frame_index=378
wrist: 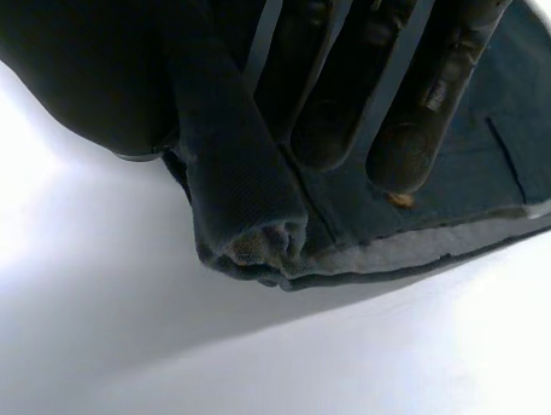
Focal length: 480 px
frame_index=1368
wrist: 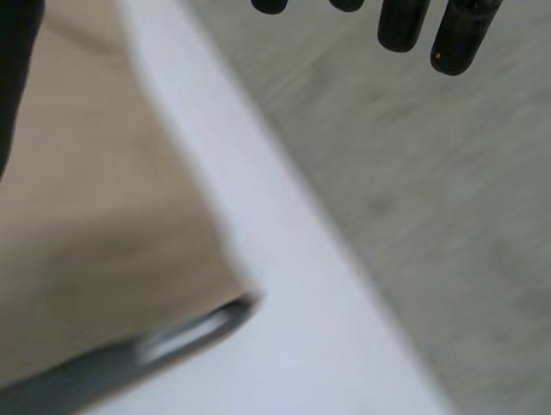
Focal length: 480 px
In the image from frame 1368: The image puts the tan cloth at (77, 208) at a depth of 0.338 metres.
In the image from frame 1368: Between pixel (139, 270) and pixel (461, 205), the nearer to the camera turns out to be pixel (139, 270).
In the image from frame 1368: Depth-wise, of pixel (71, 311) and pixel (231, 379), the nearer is pixel (71, 311).
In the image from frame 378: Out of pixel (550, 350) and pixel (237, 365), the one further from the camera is pixel (550, 350).
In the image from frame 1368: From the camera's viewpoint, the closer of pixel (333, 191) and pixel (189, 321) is pixel (189, 321).
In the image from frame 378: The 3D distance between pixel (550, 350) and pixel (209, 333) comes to 0.190 metres.
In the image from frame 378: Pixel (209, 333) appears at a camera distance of 0.181 metres.
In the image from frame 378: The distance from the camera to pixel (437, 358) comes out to 0.225 metres.
